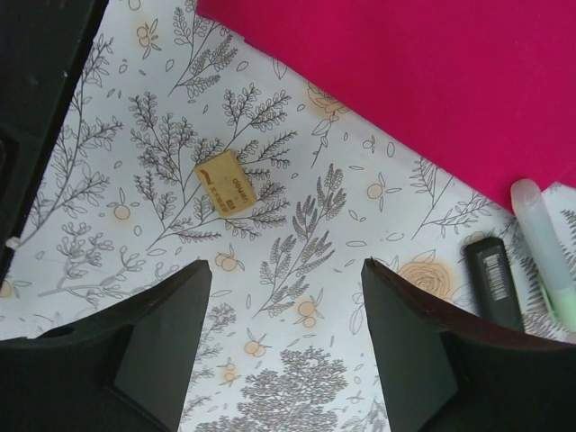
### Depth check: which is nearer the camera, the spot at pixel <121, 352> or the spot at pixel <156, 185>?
The spot at pixel <121, 352>.

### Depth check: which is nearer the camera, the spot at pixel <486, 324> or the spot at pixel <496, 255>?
The spot at pixel <486, 324>.

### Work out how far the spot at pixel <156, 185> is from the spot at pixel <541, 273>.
236 mm.

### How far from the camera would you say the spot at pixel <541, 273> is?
214 mm.

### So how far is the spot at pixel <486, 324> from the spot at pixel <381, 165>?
137 mm.

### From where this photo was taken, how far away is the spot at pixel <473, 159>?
193 mm.

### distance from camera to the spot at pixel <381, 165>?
205 mm.

